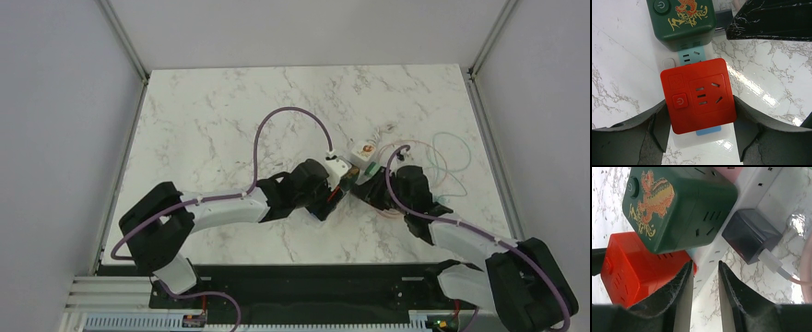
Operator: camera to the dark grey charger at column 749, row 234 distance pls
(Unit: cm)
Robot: 15.1 cm.
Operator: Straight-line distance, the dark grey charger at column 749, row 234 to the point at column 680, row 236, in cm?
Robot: 5.1 cm.
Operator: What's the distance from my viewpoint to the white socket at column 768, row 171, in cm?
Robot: 14.8 cm.
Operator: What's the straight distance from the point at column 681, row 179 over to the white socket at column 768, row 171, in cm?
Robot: 7.0 cm.
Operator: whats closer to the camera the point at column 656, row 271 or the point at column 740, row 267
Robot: The point at column 656, row 271.
